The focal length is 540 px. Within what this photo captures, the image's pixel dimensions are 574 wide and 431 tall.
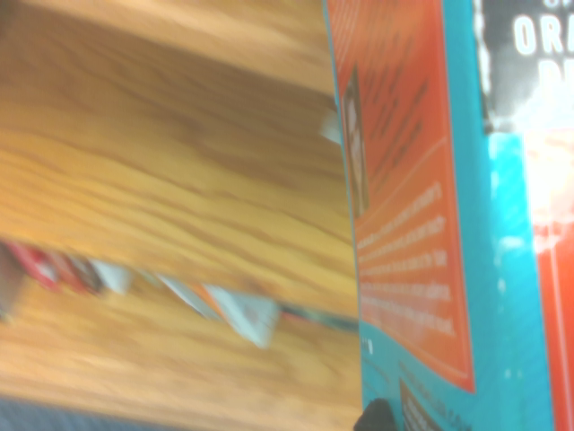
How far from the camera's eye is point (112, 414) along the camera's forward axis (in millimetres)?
874

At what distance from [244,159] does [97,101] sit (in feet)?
0.618

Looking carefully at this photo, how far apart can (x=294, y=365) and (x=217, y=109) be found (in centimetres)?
47.7

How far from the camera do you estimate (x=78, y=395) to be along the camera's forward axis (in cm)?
85.5

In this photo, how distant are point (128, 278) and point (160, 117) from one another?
373 millimetres

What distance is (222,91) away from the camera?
716mm

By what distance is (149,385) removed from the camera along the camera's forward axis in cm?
87.2

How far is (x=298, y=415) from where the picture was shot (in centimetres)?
90.3

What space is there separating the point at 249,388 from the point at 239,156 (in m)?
0.429

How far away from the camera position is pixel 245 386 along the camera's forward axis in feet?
2.966

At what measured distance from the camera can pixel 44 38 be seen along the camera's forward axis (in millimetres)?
680

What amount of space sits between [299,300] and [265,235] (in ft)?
0.280

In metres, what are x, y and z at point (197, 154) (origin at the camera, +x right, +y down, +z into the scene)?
(-0.110, -0.067, 0.661)

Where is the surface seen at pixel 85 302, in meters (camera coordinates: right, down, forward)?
(-0.335, 0.152, 0.905)

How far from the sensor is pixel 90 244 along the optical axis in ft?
1.886

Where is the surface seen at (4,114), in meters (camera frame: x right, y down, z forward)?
(-0.320, -0.108, 0.620)

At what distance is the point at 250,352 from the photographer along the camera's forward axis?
93.5 cm

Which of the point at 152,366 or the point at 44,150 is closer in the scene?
the point at 44,150

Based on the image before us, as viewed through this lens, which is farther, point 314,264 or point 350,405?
point 350,405

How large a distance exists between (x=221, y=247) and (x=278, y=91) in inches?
9.75

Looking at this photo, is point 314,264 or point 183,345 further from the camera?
point 183,345
